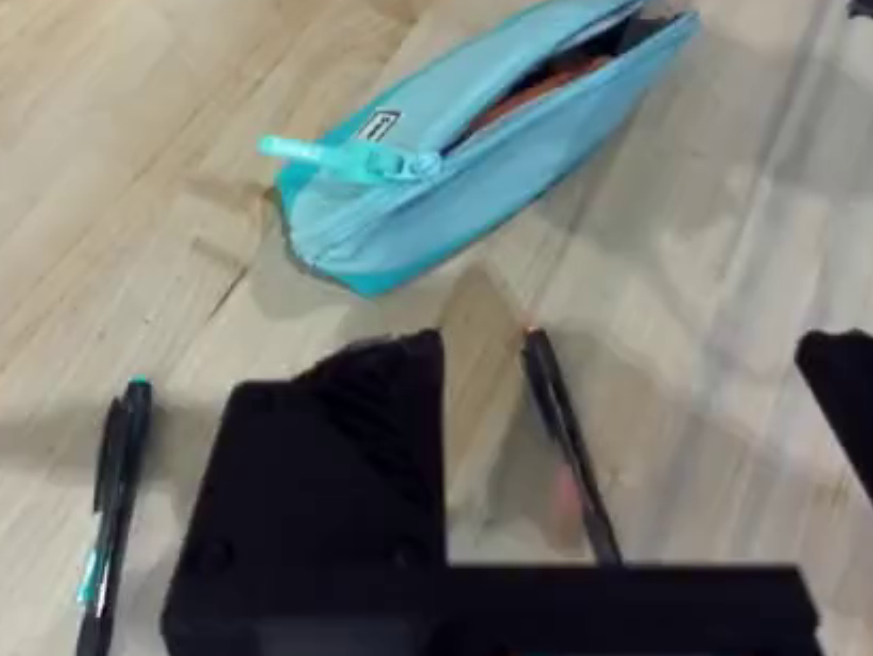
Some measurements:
Estimate the actual length of the bag at (464, 142).
(A) 0.102 meters (B) 0.021 meters (C) 0.222 meters (D) 0.047 meters
=> (C)
From where this photo was taken, how far away is the black pen at (127, 415)?
(A) 0.327 meters (B) 0.648 meters (C) 0.165 meters (D) 1.283 meters
=> (A)
How about the bag at (464, 142), does it exceed 0.1 meters across?
(A) No (B) Yes
=> (A)
